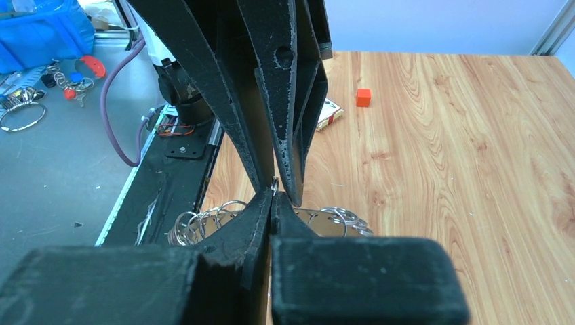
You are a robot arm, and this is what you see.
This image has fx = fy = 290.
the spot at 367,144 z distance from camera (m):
0.522
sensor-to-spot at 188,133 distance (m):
0.546
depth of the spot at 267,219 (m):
0.108
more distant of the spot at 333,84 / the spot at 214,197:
spot at 333,84
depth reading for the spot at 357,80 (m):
0.633
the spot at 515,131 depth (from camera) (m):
0.527
